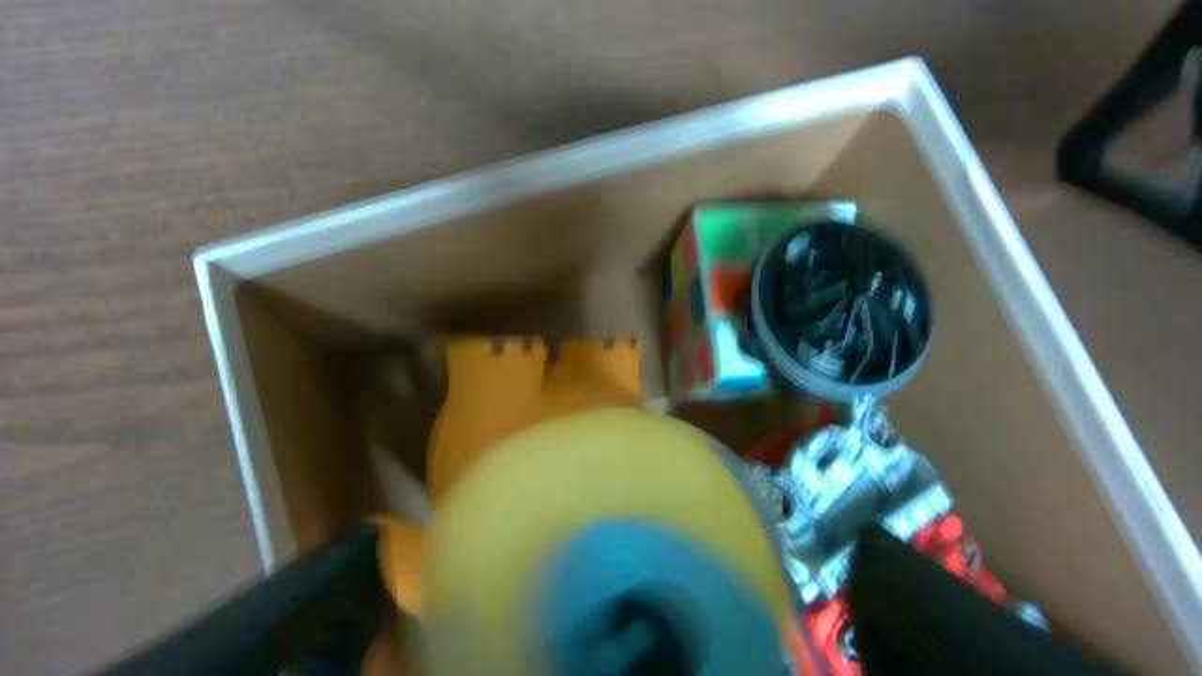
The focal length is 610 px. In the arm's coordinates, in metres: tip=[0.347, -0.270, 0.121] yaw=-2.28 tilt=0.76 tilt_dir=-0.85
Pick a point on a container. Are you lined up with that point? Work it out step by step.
Container: pixel (515, 246)
Where the gripper would land if it went straight down: (552, 536)
Error right in the picture ≈ -0.017 m
Error up in the picture ≈ 0.081 m
Picture right, in the arm's axes = (cos(yaw), sin(yaw)) = (cos(-2.28), sin(-2.28)) = (-0.651, -0.759)
Picture up, in the arm's axes = (-sin(yaw), cos(yaw)) = (0.759, -0.651)
Move = error right · picture right + error up · picture up = -0.017 · (-0.651, -0.759) + 0.081 · (0.759, -0.651) = (0.073, -0.040) m
New position = tip + move = (0.347, -0.270) + (0.073, -0.040) = (0.420, -0.310) m
Length of the move = √(0.073² + (-0.040)²) = 0.083 m
Lined up (within 0.02 m)? 0.083 ≥ 0.02, so no
